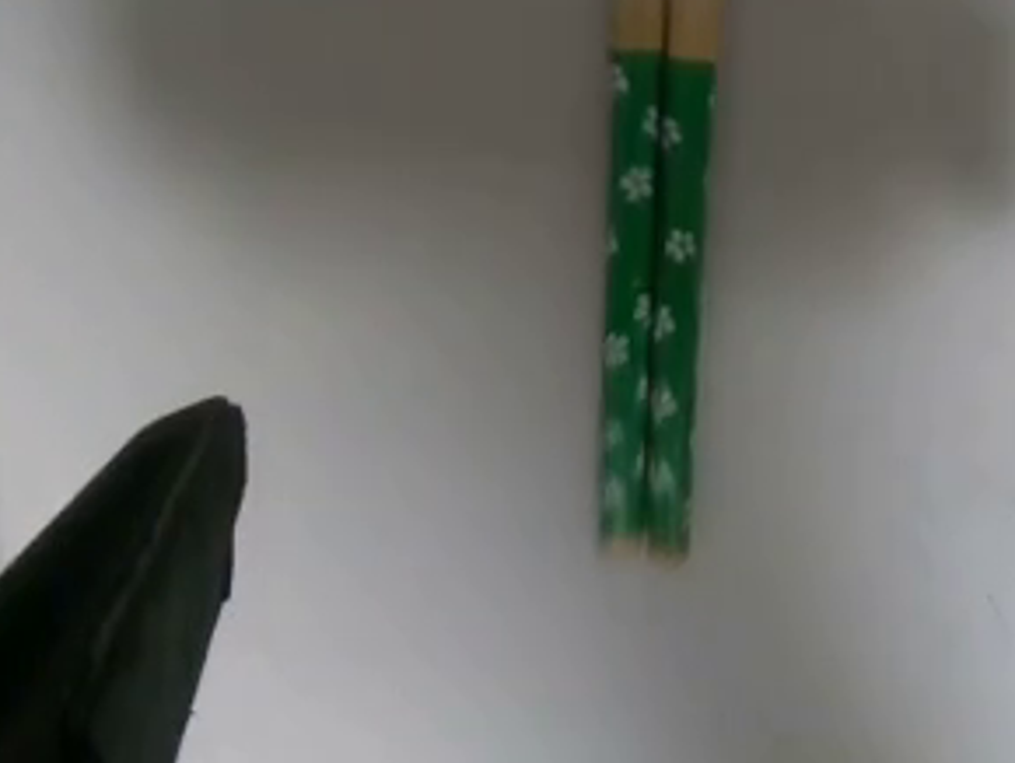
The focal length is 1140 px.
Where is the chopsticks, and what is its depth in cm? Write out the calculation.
Position in the image: (659, 225)
Edges: (609, 193), (707, 198)
Size in pixels = √((707 − 609)² + (198 − 193)²) = 98 px
Physical size ≈ 1.4 cm
Distance = focal length × physical size / size in pixels = 1140 × 1.4 / 98 = 16.3 cm
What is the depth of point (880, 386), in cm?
17.8
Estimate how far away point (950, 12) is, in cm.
16.2
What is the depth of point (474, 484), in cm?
18.6
